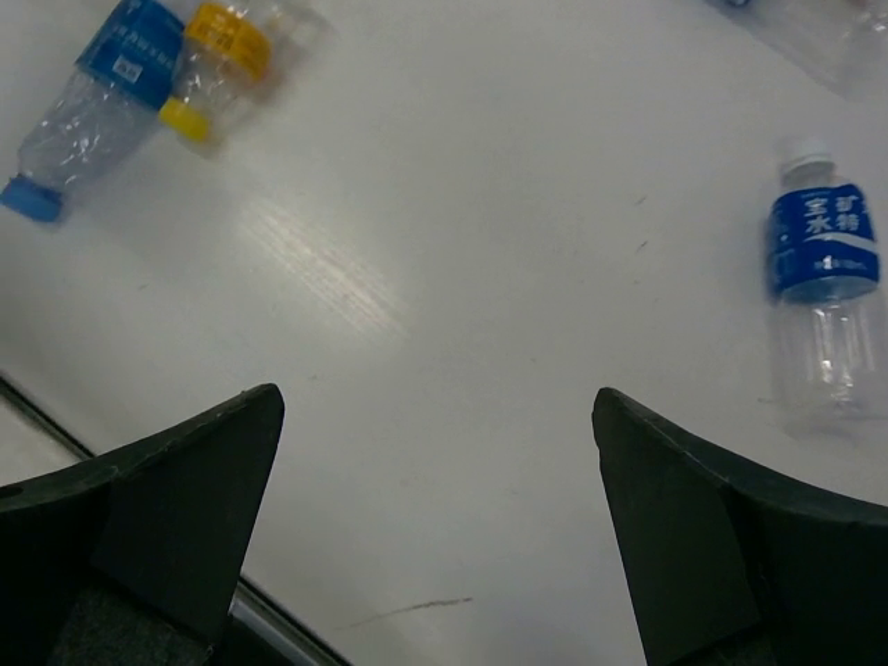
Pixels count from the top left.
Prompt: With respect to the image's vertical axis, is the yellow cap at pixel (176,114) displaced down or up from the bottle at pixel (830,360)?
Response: up

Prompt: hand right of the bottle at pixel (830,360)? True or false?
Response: false

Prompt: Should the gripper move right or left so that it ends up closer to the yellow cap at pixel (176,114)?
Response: left

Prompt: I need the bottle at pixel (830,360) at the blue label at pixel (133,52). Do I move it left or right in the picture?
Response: left

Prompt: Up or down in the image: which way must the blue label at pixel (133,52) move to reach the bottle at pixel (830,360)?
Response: down

